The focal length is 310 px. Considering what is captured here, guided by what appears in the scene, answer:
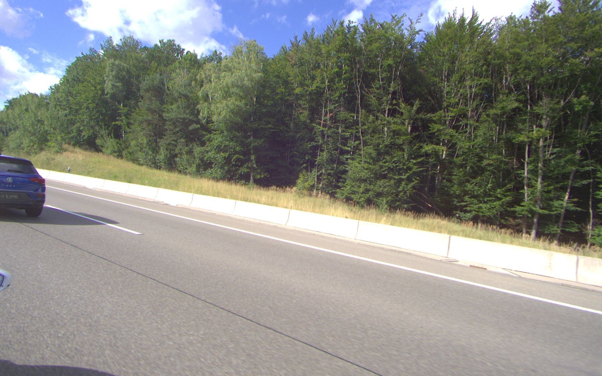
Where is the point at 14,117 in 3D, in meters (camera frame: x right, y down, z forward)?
(-49.44, -13.10, 53.11)

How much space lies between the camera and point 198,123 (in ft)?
141

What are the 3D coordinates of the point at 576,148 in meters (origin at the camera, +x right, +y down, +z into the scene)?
(29.92, -5.01, 33.83)

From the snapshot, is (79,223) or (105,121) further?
(105,121)

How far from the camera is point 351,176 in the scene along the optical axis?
31.6m

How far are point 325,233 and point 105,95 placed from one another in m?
56.9

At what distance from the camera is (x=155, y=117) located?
4208cm

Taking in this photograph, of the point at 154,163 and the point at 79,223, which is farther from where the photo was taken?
the point at 154,163

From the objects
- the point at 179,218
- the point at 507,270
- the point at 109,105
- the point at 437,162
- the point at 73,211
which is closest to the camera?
the point at 507,270

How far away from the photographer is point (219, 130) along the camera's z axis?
4343 cm

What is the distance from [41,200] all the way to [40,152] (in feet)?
175

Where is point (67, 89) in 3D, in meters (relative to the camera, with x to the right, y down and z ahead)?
(-48.16, -21.15, 63.46)

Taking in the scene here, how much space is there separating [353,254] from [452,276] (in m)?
2.75

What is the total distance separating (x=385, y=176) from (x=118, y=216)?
1111 inches

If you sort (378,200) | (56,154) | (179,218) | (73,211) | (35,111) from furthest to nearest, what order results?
(35,111)
(56,154)
(378,200)
(179,218)
(73,211)

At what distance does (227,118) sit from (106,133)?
32207 mm

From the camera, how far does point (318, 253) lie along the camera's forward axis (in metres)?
8.69

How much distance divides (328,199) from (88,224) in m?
23.8

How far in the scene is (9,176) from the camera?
6.66 meters

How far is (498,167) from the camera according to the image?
104 ft

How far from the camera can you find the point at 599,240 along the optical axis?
28.2m

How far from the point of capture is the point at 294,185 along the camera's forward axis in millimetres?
38363

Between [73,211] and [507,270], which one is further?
[73,211]
